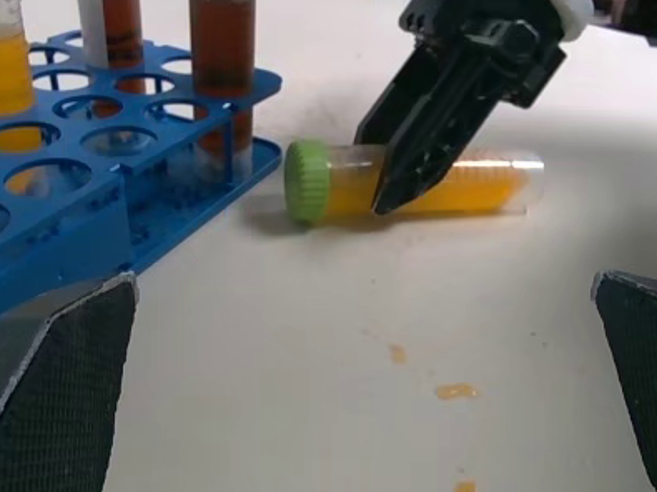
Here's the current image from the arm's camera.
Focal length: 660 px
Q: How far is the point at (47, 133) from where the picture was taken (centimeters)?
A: Around 25.3cm.
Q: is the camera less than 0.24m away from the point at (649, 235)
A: nope
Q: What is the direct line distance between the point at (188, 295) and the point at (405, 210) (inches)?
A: Roughly 4.3in in a straight line.
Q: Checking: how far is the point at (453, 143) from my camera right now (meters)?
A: 0.266m or so.
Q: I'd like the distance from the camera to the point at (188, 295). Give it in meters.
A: 0.241m.
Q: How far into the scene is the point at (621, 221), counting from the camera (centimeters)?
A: About 31.1cm.
